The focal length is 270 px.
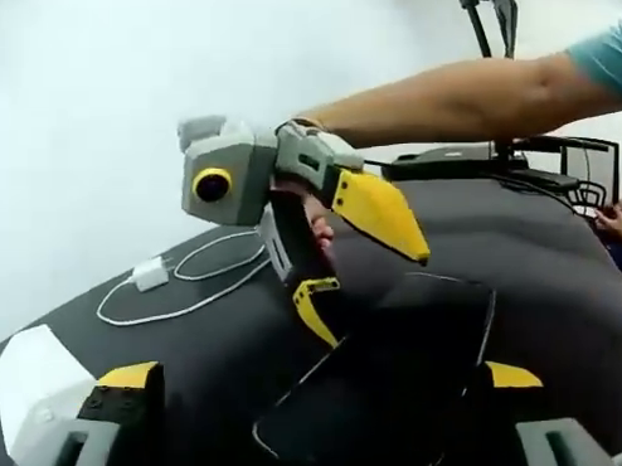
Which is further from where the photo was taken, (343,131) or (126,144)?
(126,144)

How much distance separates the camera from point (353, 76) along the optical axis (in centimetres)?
99.0

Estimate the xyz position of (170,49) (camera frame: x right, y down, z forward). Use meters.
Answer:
(-0.327, -0.434, 0.448)

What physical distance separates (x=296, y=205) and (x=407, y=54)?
1.873 m

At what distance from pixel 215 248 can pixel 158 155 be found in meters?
0.257

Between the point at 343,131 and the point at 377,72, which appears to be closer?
the point at 343,131

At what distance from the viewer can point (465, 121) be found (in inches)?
7.37

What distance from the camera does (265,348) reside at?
158 millimetres

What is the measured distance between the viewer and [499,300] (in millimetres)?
142

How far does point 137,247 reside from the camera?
0.452m

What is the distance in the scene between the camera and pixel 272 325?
0.597 ft

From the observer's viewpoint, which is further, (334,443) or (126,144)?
(126,144)

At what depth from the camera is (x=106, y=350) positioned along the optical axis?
0.173 m

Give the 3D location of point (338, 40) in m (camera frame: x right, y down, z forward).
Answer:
(0.108, -0.813, 0.906)

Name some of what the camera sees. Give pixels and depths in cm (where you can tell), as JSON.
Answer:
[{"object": "charging cable", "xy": [185, 311]}, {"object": "phone", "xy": [380, 406], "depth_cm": 9.5}]

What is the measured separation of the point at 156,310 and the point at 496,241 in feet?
1.175

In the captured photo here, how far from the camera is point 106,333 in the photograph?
20.4 centimetres

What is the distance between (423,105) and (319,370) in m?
0.212
